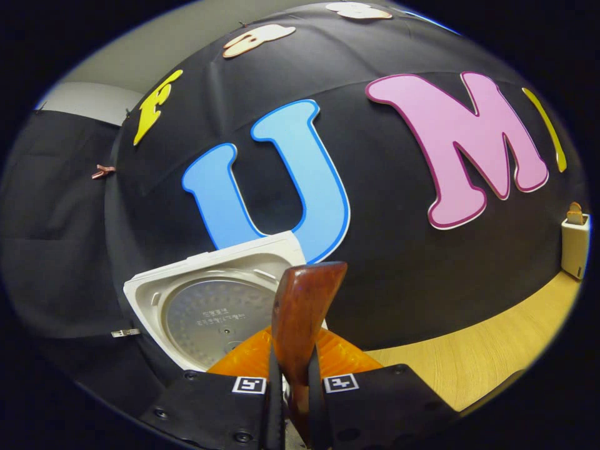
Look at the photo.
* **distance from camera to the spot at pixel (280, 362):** 82 millimeters.
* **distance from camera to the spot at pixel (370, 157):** 285 millimeters.
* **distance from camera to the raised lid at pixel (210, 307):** 178 millimeters.
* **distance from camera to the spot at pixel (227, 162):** 340 millimeters.
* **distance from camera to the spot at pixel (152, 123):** 412 millimeters.
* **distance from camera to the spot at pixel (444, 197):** 263 millimeters.
